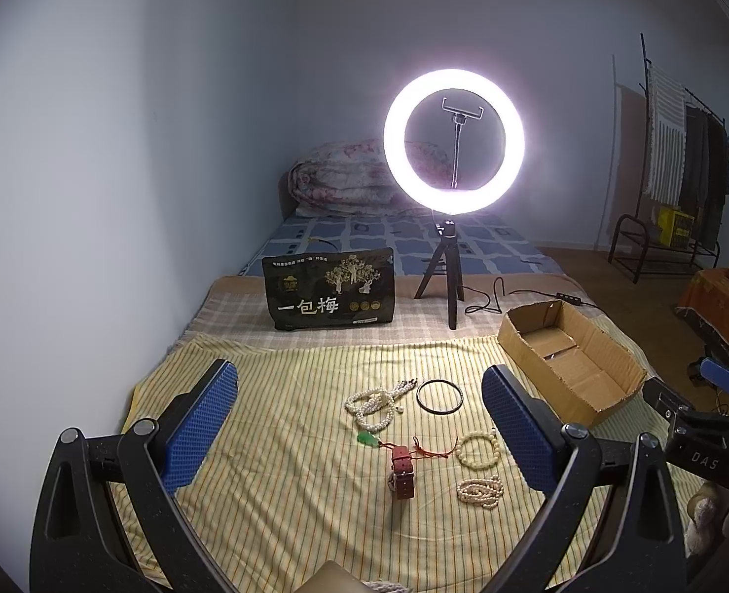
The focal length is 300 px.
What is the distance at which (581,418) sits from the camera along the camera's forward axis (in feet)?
1.027

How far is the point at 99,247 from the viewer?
31.4cm

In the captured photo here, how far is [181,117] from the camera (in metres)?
0.472

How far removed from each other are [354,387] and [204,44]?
0.833 metres

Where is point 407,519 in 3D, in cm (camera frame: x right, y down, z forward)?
(4.8, 24.7, 26.7)

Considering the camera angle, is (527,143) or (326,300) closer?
(326,300)

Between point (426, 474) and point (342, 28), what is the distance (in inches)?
77.19

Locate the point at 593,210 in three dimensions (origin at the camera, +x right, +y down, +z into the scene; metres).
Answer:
(1.718, -0.610, 1.725)

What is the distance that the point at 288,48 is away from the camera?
3.691ft

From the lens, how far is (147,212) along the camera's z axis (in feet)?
1.395

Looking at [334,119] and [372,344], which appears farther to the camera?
[334,119]

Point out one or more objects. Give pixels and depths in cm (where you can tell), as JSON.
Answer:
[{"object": "yellow striped cloth", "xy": [282, 435], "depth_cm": 36.2}, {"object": "small pearl strand", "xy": [479, 493]}, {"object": "tripod", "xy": [452, 265], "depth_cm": 57.0}, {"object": "black ring bangle", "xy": [439, 396]}, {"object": "long white bead necklace", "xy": [375, 403]}, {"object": "box", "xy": [567, 356], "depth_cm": 46.6}]

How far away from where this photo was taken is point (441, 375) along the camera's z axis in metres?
0.467

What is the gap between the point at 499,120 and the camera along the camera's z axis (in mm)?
424

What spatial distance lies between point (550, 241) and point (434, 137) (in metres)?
1.129

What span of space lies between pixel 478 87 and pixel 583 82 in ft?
6.223

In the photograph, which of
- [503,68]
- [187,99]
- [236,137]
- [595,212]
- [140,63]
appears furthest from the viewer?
[595,212]

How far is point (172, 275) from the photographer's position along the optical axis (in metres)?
0.519
